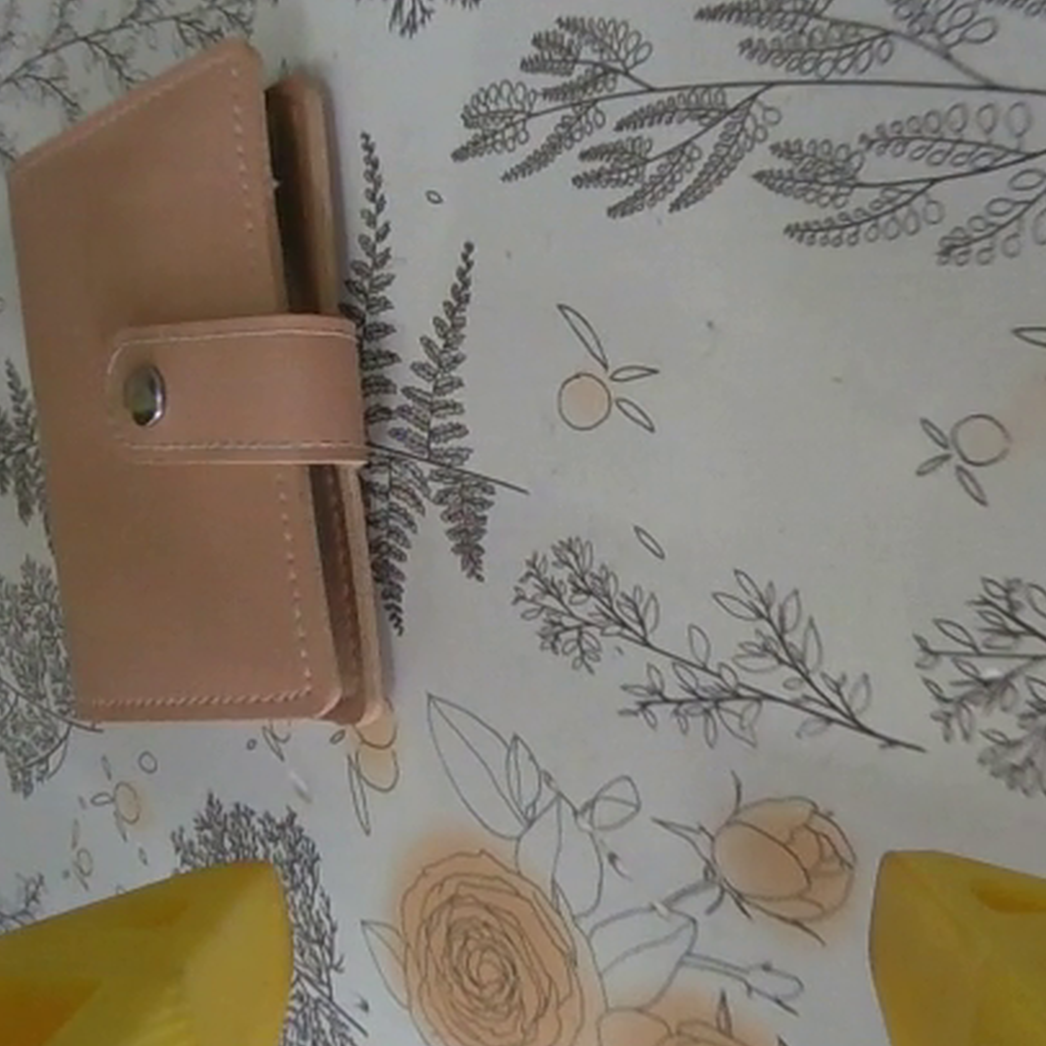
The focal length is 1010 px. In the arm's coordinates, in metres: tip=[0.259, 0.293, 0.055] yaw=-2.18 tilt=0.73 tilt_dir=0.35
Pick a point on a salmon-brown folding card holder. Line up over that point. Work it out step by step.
Salmon-brown folding card holder: pixel (191, 361)
Spot straight below the gripper: (774, 788)
Offset right in the image ≈ -0.082 m
Offset up in the image ≈ 0.058 m
Image right, in the arm's axes = (cos(yaw), sin(yaw)) = (cos(-2.18), sin(-2.18)) = (-0.572, -0.820)
Image up, in the arm's axes = (-sin(yaw), cos(yaw)) = (0.820, -0.572)
Move = offset right · image right + offset up · image up = -0.082 · (-0.572, -0.820) + 0.058 · (0.820, -0.572) = (0.094, 0.034) m
New position = tip + move = (0.259, 0.293) + (0.094, 0.034) = (0.353, 0.327) m
Distance to move = √(0.094² + 0.034²) = 0.100 m
Lined up before moving (within 0.02 m)? 0.100 ≥ 0.02, so no
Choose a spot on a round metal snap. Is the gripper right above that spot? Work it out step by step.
Round metal snap: pixel (145, 392)
Spot straight below the gripper: (774, 788)
Offset right in the image ≈ -0.092 m
Offset up in the image ≈ 0.054 m
Image right, in the arm's axes = (cos(yaw), sin(yaw)) = (cos(-2.18), sin(-2.18)) = (-0.572, -0.820)
Image up, in the arm's axes = (-sin(yaw), cos(yaw)) = (0.820, -0.572)
Move = offset right · image right + offset up · image up = -0.092 · (-0.572, -0.820) + 0.054 · (0.820, -0.572) = (0.097, 0.045) m
New position = tip + move = (0.259, 0.293) + (0.097, 0.045) = (0.356, 0.338) m
Distance to move = √(0.097² + 0.045²) = 0.107 m
Lined up (within 0.02 m)? 0.107 ≥ 0.02, so no
